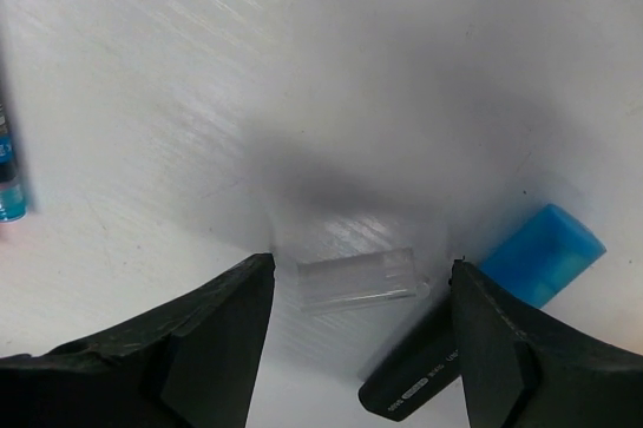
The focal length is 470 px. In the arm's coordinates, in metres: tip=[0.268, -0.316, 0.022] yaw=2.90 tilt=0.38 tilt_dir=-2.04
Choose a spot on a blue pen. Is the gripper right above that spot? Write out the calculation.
Blue pen: at (12, 193)
Going straight down, the gripper lands at: (357, 254)
Error right in the image: about -0.103 m
Error up in the image: about 0.027 m
Image right, in the arm's axes = (cos(yaw), sin(yaw)) = (cos(2.90), sin(2.90)) = (-0.971, 0.239)
Image up, in the arm's axes = (-sin(yaw), cos(yaw)) = (-0.239, -0.971)
Move = error right * image right + error up * image up = -0.103 * (-0.971, 0.239) + 0.027 * (-0.239, -0.971) = (0.094, -0.051) m
New position = tip + move = (0.268, -0.316) + (0.094, -0.051) = (0.362, -0.367) m
Length of the move = sqrt(0.094^2 + (-0.051)^2) = 0.107 m
Lined up (within 0.02 m)? 0.107 >= 0.02, so no
